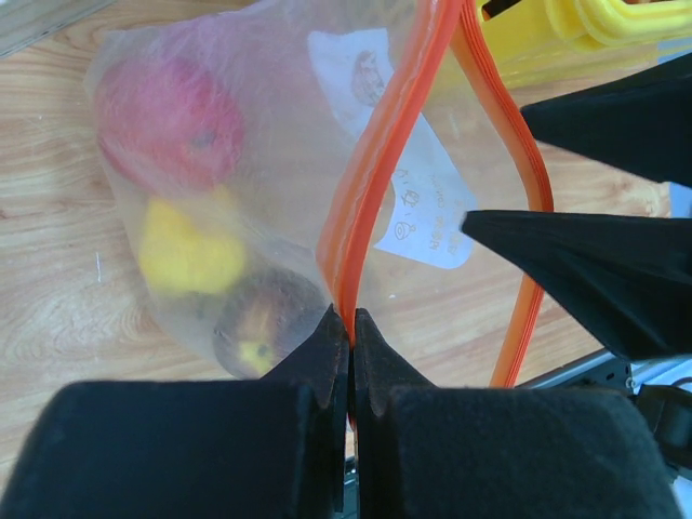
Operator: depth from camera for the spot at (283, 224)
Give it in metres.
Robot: 0.34 m.
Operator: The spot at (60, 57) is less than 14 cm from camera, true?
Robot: No.
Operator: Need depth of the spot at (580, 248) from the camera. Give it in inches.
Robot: 5 in.
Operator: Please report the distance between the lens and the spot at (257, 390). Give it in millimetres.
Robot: 34 mm.
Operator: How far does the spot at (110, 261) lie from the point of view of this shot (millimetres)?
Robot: 303 mm.
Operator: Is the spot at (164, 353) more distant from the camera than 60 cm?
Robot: No.
